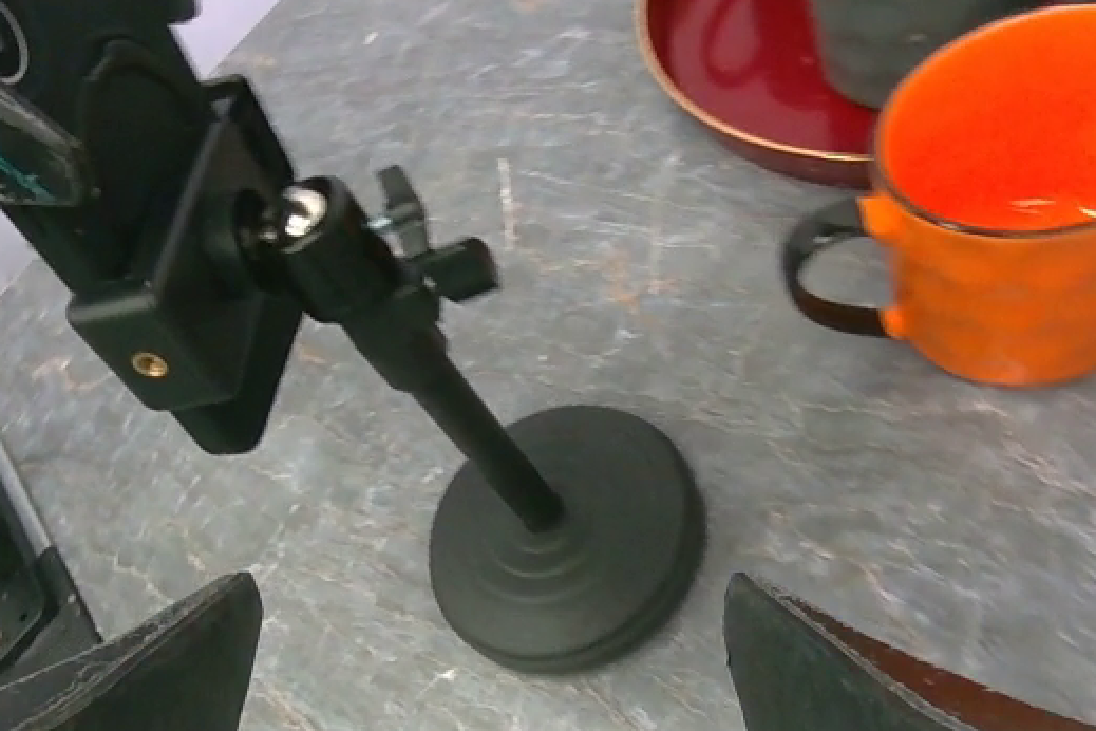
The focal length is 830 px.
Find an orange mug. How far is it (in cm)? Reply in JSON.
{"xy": [1023, 205], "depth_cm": 29.6}
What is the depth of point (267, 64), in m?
0.624
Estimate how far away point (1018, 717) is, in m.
0.084
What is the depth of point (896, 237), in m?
0.247
